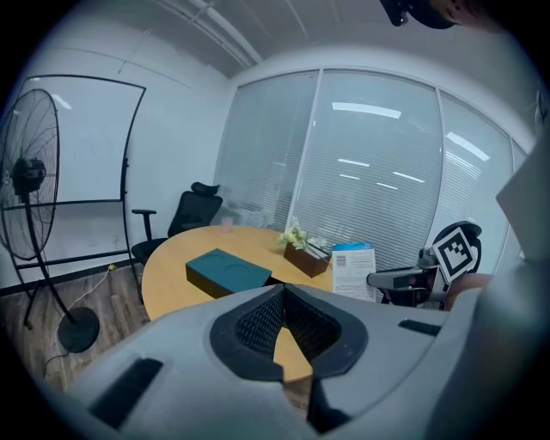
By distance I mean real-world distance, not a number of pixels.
distance from the point at <327, 289> to the point at <363, 116> is roughly 120.7 cm
Weighing the point at <327, 289> against the point at <369, 119> for camera distance, the nearer is the point at <327, 289>.
From the viewpoint of this photo, the point at <393, 277> is 16.7 cm away.
The point at <249, 247> is at a depth of 69.4 cm.
A straight line from the point at <368, 274> to the point at <249, 247> would be 58.8 cm long.
The estimated depth of the point at <363, 116> from the camera is 73.4 cm.
In this image, the depth of the point at <308, 153> is roughly 96.6 cm.
Along the camera's viewing axis, the point at <368, 274> is 20.9 cm out.
